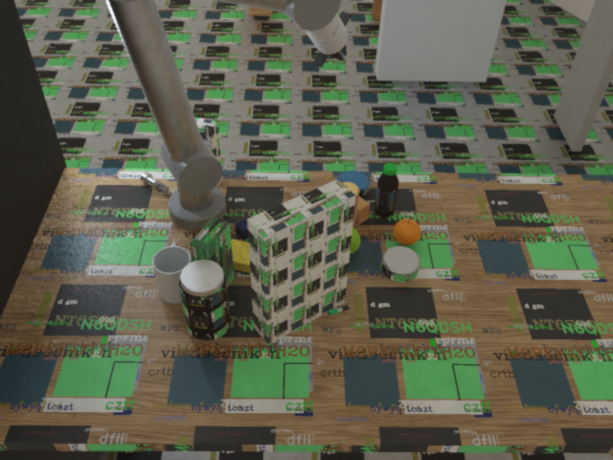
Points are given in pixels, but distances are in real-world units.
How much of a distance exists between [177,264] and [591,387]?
869mm

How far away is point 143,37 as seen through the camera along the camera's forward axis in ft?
3.708

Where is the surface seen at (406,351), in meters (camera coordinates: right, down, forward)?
(0.200, 0.242, 1.244)

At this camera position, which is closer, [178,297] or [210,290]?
[210,290]

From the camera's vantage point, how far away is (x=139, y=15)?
1100 millimetres

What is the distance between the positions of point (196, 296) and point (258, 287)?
11.5cm

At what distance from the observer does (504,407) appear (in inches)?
45.64

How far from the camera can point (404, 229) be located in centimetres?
141.8

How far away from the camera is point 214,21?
406.5 cm

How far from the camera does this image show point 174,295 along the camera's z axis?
130.1 centimetres

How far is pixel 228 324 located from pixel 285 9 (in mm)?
625

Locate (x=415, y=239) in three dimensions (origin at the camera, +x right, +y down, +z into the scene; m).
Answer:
(0.249, 0.021, 1.425)

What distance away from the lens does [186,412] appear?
3.736 ft

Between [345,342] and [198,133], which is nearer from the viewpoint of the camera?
[345,342]

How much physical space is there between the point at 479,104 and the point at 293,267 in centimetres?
260.5

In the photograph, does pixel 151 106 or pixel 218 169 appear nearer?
pixel 151 106

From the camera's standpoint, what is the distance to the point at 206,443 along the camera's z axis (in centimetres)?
109.8
